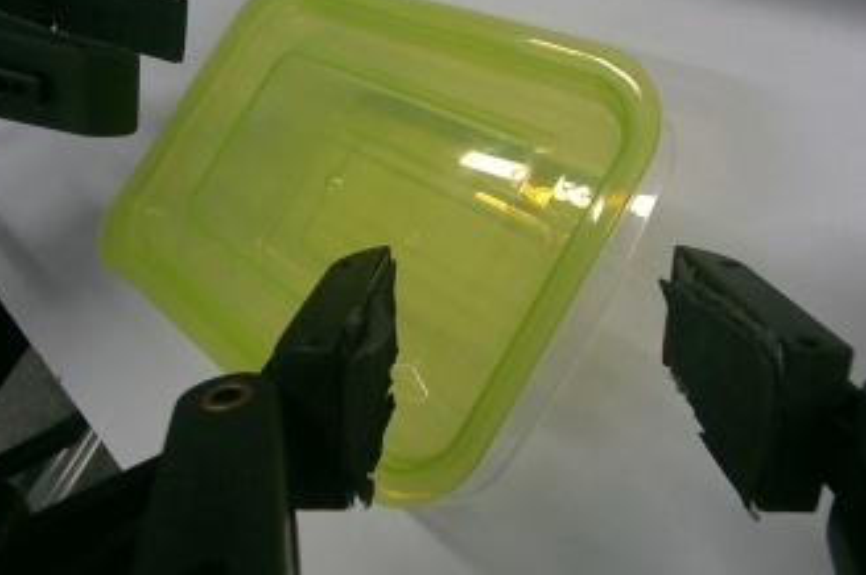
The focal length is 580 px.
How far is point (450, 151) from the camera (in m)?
0.185
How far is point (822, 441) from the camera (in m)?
0.065
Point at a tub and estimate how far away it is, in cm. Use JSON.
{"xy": [413, 191], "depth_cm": 19.0}
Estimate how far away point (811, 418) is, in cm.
6.5
